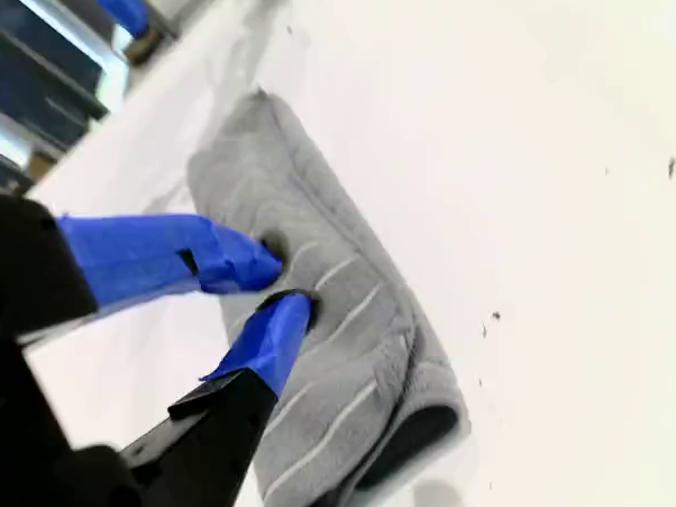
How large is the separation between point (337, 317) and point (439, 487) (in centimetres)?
7.6

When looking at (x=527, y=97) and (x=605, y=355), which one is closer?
(x=605, y=355)

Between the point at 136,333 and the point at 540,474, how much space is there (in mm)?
274

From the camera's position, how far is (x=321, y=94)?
1.178ft

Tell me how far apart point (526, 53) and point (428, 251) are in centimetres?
11.4

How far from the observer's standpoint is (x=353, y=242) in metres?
0.25

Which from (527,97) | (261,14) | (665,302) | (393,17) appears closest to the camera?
(665,302)

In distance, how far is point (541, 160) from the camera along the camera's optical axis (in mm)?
228

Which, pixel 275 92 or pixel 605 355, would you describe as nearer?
pixel 605 355

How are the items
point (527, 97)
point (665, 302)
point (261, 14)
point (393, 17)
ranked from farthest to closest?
point (261, 14)
point (393, 17)
point (527, 97)
point (665, 302)

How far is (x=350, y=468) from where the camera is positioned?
7.39 inches

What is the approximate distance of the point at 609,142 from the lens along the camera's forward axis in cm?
21.1

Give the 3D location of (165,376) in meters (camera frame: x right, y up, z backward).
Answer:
(-0.104, -0.074, -0.308)

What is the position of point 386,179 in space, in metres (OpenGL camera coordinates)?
(0.027, 0.041, -0.280)

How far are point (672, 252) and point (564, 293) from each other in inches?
1.52

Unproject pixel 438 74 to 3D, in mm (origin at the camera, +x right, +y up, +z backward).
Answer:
(58, 103, -292)

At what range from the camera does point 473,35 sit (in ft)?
0.95

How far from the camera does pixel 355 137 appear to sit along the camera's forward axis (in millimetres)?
314

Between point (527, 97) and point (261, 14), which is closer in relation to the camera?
point (527, 97)

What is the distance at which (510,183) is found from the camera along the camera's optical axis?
9.16 inches

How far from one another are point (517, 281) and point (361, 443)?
0.09 m

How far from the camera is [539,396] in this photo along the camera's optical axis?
0.19 m

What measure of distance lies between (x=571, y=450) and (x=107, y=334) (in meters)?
0.32
